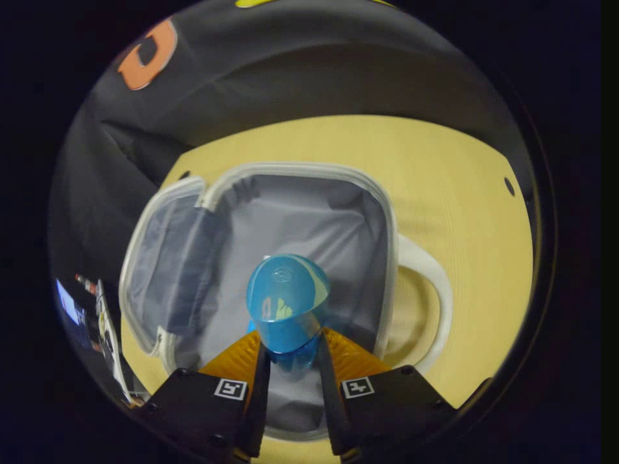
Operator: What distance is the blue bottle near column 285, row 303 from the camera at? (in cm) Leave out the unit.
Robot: 7.3
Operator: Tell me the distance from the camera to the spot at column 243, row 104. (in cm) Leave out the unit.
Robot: 47.3
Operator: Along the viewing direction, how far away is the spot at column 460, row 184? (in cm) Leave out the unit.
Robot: 28.9
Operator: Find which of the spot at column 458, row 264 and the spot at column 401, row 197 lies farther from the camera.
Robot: spot at column 401, row 197
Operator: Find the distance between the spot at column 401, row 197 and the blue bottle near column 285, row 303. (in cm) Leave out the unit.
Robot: 29.6
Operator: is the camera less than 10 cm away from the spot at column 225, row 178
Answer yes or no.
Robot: no
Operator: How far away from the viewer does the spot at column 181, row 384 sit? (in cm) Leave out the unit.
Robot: 5.2
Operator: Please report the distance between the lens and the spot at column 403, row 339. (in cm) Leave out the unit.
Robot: 21.6
